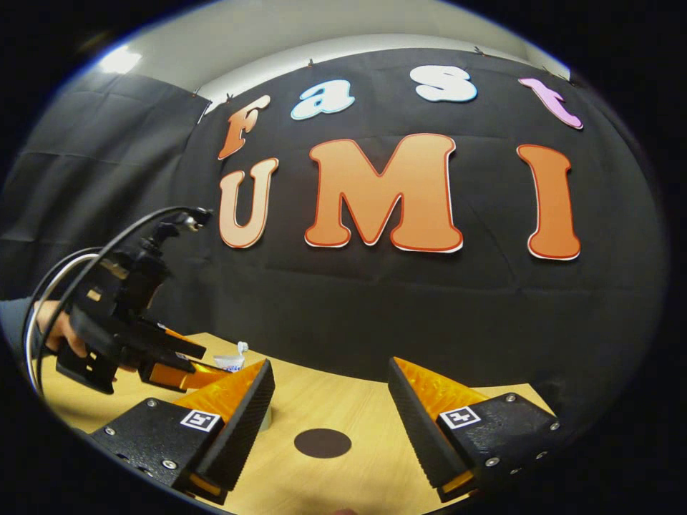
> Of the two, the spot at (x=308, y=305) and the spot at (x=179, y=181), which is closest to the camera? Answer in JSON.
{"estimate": "spot at (x=308, y=305)"}
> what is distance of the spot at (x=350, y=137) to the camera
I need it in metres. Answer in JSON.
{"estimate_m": 0.503}
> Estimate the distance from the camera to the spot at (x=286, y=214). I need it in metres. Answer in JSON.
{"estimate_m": 0.583}
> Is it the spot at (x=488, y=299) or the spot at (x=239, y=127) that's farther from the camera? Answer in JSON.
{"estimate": "spot at (x=239, y=127)"}
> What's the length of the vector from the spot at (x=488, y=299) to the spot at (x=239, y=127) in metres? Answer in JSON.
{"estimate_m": 1.019}
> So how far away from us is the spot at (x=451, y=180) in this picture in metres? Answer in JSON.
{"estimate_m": 0.405}
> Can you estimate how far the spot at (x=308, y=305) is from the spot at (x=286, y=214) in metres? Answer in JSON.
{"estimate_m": 0.274}
